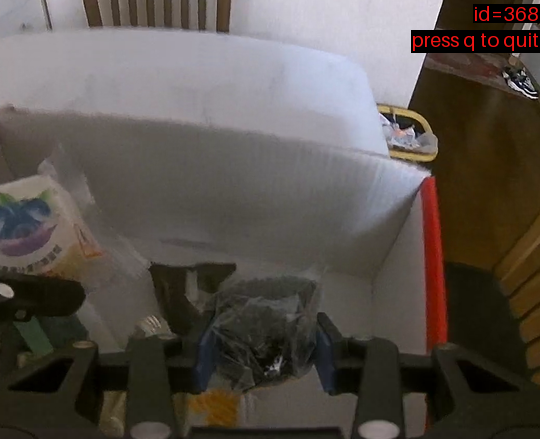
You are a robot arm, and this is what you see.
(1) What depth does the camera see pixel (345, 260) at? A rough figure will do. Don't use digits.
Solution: Two hundred forty-five millimetres.
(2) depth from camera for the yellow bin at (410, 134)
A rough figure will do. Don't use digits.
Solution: One thousand eighty-seven millimetres.
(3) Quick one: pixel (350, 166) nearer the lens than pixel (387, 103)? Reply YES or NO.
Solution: YES.
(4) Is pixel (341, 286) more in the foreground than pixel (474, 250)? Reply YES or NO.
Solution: YES.
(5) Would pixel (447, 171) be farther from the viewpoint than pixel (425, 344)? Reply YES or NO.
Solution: YES.
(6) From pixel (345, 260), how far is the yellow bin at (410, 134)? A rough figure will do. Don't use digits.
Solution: Nine hundred sixty-two millimetres.
